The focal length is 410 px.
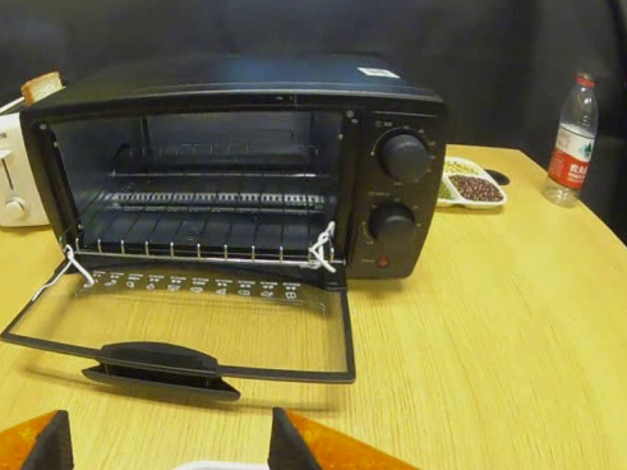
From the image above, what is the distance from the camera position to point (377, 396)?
26.5 cm

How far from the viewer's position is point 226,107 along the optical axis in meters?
0.268

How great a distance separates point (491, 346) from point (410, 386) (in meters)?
0.091

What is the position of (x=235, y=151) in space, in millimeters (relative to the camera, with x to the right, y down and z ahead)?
(-90, -115, 479)

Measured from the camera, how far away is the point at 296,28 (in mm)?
620

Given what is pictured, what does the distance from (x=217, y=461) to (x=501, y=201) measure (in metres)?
0.491

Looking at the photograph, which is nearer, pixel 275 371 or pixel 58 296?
pixel 275 371

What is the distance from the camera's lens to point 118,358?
0.716ft

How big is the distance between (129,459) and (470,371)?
0.831 feet

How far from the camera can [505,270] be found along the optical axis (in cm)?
40.6

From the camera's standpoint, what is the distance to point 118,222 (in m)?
0.350

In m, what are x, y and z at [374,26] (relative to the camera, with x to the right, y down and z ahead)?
(0.139, -0.410, 0.631)

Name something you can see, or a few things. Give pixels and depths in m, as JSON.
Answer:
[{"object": "wooden table", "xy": [501, 345], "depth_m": 0.314}, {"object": "toaster oven", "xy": [245, 166], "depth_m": 0.469}, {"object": "door handle", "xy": [160, 367], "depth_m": 0.221}]

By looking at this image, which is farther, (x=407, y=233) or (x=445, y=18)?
(x=445, y=18)

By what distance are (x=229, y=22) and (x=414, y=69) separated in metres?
0.338

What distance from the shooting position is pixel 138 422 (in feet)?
0.726

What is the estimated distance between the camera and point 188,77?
0.321 m

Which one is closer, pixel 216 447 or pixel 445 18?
pixel 216 447
